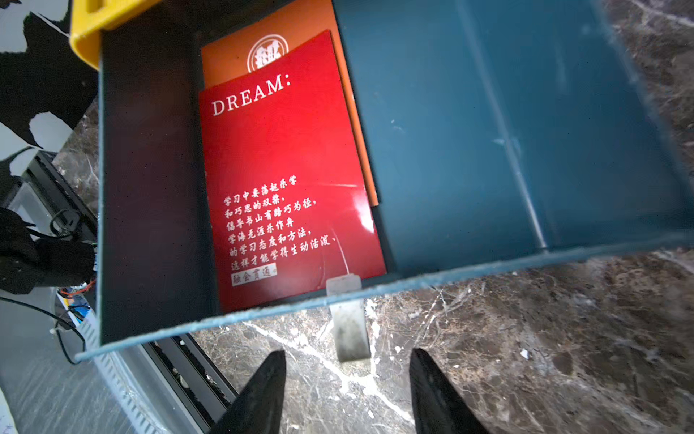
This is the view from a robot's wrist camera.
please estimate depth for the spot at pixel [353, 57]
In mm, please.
145 millimetres
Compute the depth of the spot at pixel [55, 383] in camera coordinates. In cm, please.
36.2 centimetres
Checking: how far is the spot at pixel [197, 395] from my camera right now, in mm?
300 millimetres
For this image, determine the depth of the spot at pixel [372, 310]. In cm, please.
26.7 centimetres
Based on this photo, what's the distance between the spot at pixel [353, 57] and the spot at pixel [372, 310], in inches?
8.7 inches
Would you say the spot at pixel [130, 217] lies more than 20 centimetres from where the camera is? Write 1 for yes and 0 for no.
0
